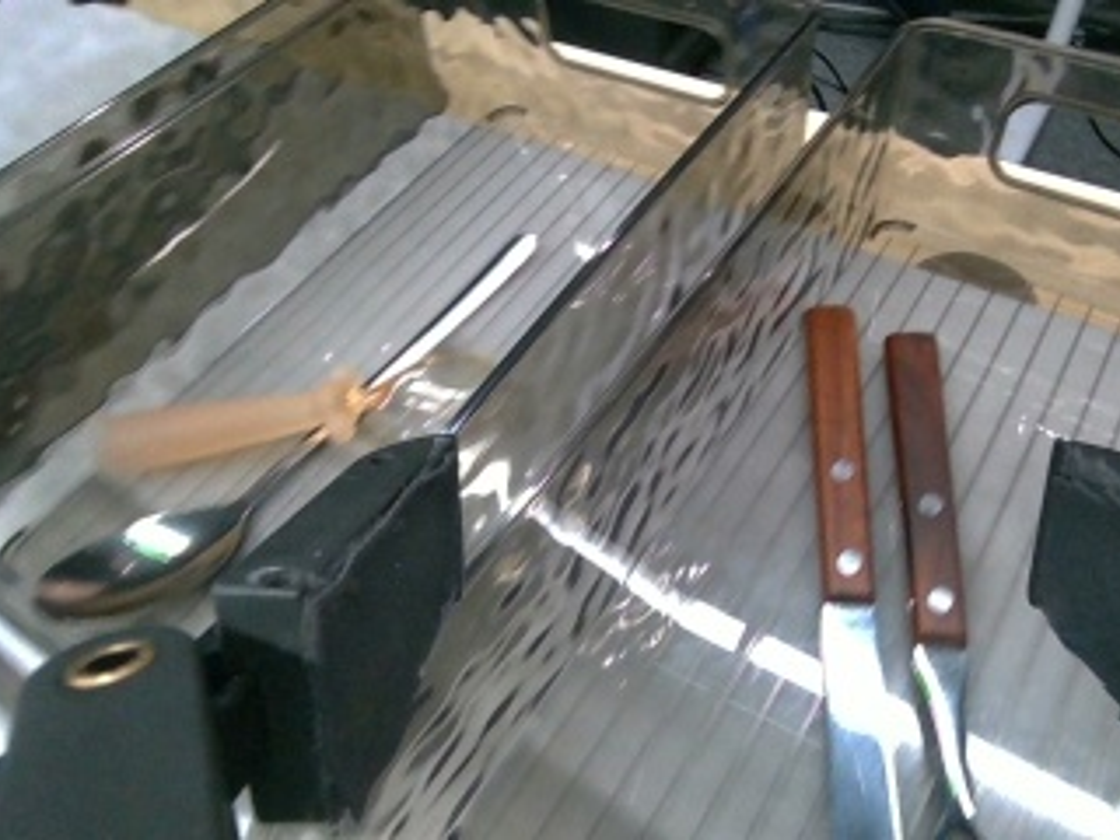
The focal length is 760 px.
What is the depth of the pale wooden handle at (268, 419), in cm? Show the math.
Physical size ≈ 8.3 cm
Opposite edges: (103, 447), (365, 403)
Size in the image = √((365 − 103)² + (447 − 403)²) = 266 px
Distance from the camera = focal length × physical size / size in the image = 760 × 8.3 / 266 = 23.7 cm
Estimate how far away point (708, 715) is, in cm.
18.9
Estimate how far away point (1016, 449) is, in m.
0.222
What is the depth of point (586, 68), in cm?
30.1
